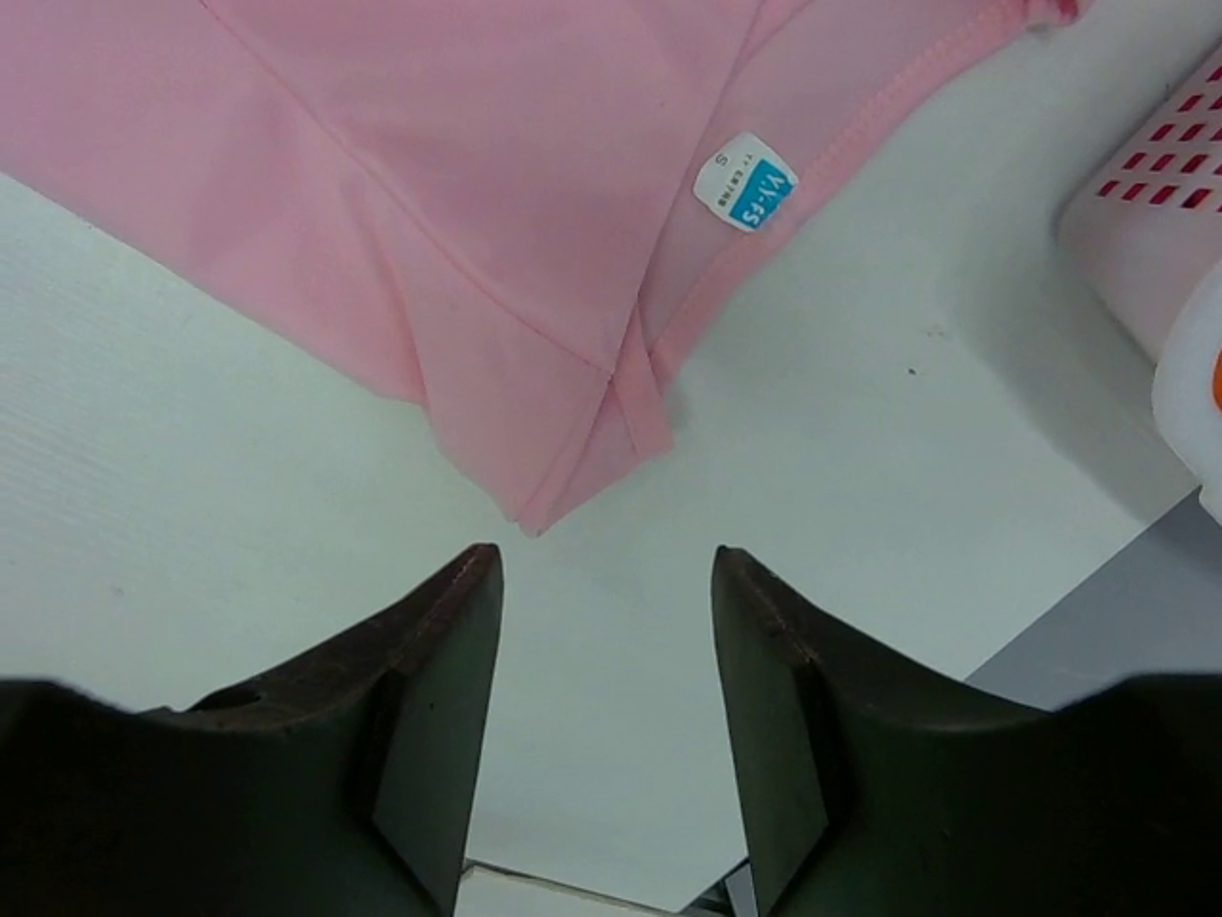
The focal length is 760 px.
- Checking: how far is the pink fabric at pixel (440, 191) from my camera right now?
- 22 cm or so.
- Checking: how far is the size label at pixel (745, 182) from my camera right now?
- 23 cm or so.
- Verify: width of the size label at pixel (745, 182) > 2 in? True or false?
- False
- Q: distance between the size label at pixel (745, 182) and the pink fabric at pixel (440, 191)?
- Roughly 9 cm in a straight line.
